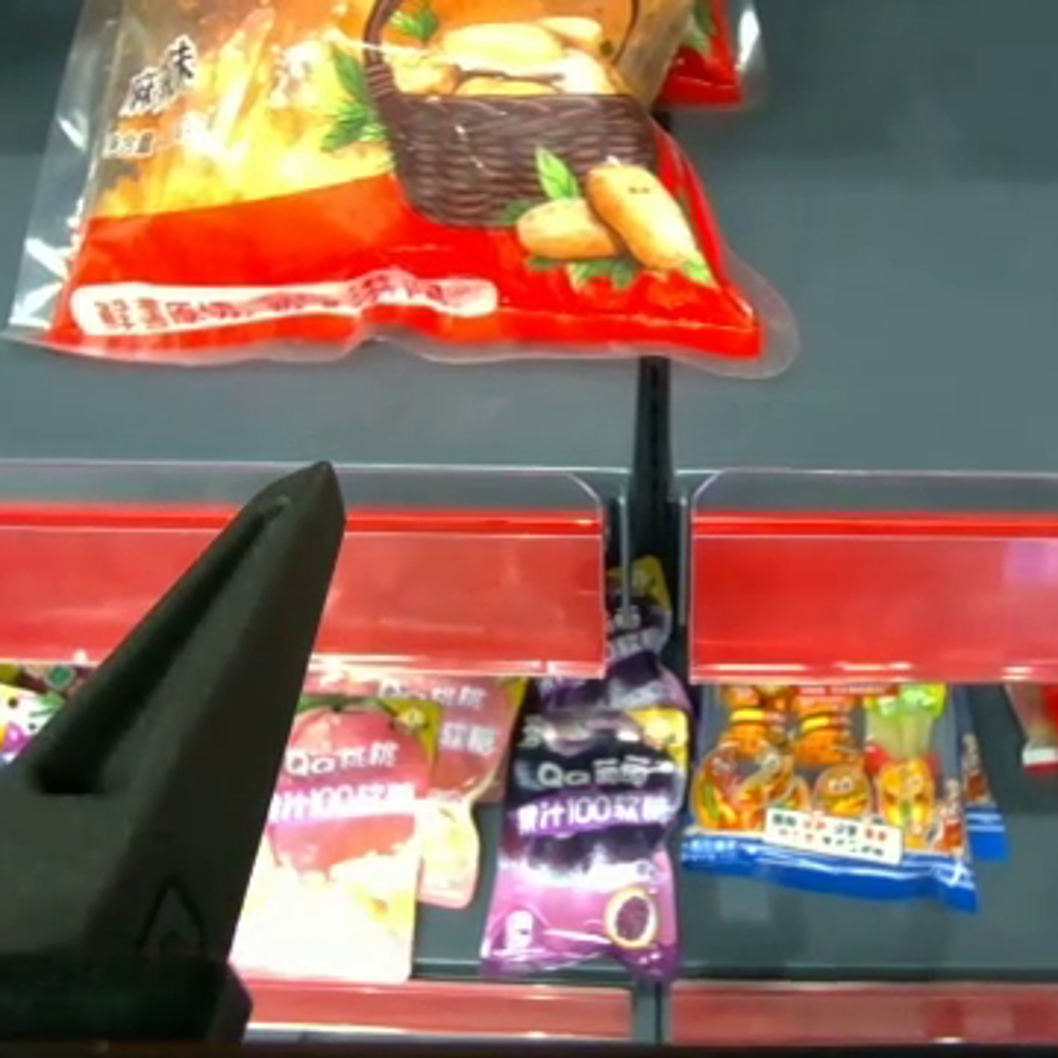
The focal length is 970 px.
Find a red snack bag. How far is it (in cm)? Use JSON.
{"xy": [392, 171], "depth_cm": 19.7}
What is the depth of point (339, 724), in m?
0.54
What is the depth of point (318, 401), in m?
0.20
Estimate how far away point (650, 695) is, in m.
0.55
